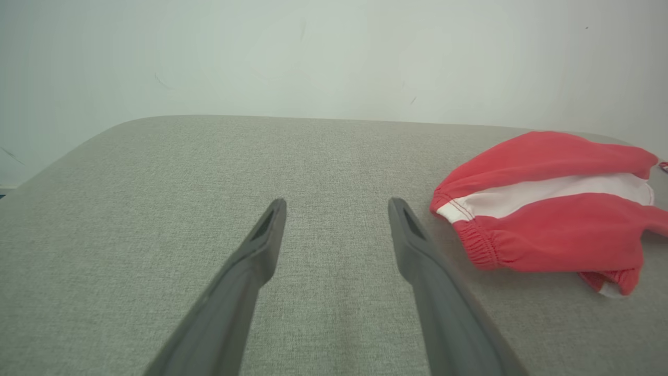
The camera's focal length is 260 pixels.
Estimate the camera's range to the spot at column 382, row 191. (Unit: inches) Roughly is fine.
11 in
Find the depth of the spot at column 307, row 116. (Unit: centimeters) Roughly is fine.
64 cm
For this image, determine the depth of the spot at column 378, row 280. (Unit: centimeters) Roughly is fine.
20 cm
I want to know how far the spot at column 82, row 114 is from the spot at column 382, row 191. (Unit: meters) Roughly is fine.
0.76 m
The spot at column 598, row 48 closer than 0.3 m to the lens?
no
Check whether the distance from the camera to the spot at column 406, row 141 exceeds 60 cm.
no
